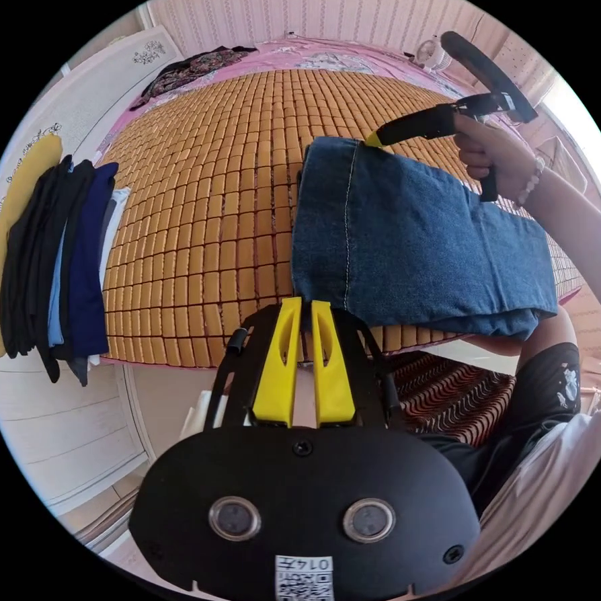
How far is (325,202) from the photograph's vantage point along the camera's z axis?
0.187m

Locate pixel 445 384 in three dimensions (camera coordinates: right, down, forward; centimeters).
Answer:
(32.9, 19.3, 32.9)

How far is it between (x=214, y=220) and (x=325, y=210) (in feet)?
0.475

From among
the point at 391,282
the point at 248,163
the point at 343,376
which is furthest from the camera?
the point at 248,163

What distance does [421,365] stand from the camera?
1.470ft

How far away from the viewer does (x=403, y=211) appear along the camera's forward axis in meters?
0.186

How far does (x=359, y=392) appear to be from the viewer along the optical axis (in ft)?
0.216

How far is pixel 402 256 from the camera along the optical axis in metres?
0.183

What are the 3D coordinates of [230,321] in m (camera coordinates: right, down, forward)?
(-0.079, 0.023, 0.206)

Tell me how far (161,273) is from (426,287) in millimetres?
333

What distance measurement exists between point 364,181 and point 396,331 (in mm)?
180

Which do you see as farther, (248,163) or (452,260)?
(248,163)

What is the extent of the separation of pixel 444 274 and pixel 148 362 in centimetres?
39.7

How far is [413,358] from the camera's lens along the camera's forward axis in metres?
0.496

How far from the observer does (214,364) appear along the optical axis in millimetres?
206

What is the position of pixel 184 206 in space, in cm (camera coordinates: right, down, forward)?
(-17.1, -13.7, 22.8)

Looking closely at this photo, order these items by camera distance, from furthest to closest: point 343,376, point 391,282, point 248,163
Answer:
point 248,163
point 391,282
point 343,376

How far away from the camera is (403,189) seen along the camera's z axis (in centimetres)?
18.6

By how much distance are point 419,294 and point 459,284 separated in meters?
0.066

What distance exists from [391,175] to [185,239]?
0.912 feet

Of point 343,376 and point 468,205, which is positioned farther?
point 468,205

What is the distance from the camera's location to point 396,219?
18.6cm

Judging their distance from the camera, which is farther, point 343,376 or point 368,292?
point 368,292
